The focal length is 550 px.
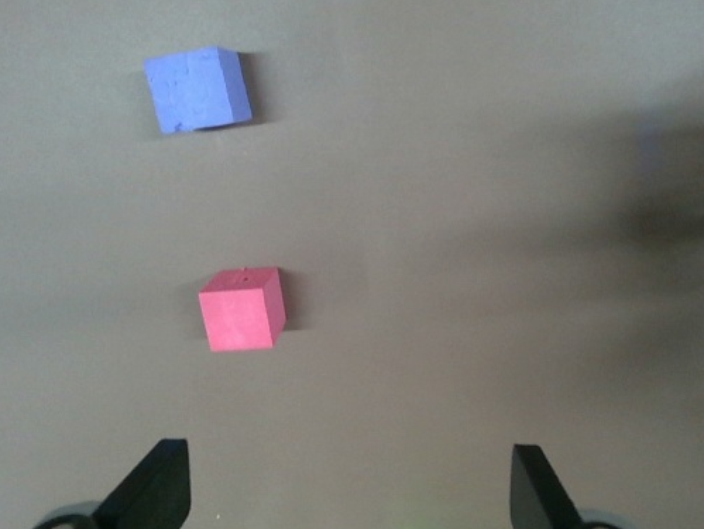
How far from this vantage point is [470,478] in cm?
60.8

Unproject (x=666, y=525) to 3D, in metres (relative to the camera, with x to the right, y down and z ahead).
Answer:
(0.364, 0.302, 0.605)

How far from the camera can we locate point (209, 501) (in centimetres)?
65.2

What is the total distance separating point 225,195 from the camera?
0.532m

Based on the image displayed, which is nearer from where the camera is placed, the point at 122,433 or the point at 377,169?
the point at 377,169

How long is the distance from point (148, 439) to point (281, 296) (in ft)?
0.797

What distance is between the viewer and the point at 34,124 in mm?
528

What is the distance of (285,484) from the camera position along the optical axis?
0.634m

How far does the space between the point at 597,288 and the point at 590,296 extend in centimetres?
1.1

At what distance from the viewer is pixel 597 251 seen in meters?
0.513

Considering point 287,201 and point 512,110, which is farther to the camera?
point 287,201

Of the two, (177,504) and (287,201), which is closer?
(177,504)

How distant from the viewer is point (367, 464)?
0.615m

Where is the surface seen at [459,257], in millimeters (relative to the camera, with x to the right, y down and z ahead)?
(105, -7, 529)

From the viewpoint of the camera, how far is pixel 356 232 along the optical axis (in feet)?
1.740

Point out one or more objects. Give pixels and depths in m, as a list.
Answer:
- blue-purple cube (196, 88): 0.445 m
- pinkish-red cube (241, 309): 0.503 m

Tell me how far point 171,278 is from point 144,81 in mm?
190

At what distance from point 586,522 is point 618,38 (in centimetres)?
46.0
